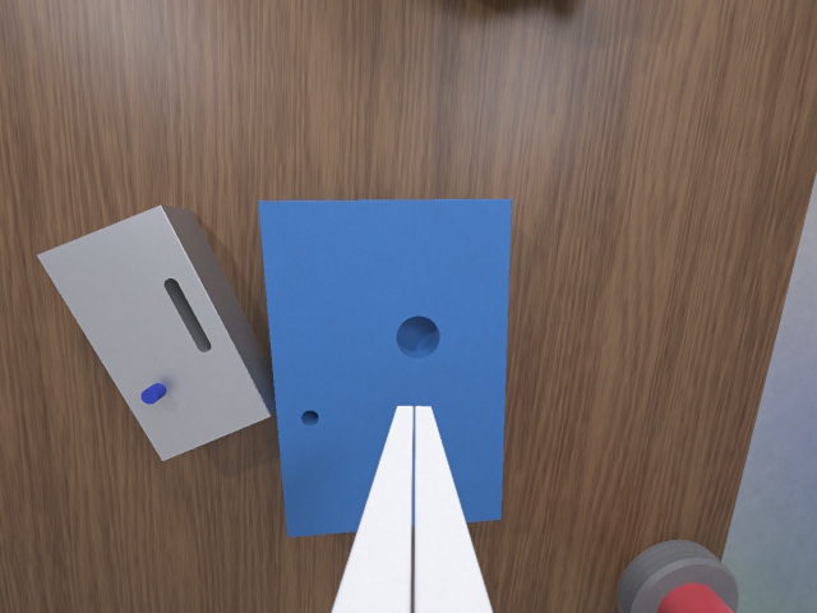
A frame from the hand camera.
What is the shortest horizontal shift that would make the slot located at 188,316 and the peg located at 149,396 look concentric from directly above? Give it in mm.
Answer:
46
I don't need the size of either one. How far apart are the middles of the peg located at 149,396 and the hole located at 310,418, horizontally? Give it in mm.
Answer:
85
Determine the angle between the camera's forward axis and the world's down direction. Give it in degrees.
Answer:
12
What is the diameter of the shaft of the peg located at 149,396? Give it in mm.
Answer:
9
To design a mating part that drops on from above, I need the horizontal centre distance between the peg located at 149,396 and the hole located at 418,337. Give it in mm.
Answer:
147
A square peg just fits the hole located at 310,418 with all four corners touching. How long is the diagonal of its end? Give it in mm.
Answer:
10
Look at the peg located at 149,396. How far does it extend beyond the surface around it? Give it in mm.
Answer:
8
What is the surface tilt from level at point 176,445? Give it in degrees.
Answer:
0
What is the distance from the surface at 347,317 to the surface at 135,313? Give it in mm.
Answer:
112
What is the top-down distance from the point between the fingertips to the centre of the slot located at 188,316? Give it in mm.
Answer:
116
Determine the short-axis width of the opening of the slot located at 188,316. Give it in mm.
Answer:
7
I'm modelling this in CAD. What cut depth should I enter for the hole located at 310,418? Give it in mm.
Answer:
15
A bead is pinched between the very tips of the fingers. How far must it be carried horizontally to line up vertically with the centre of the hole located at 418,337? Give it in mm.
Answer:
14
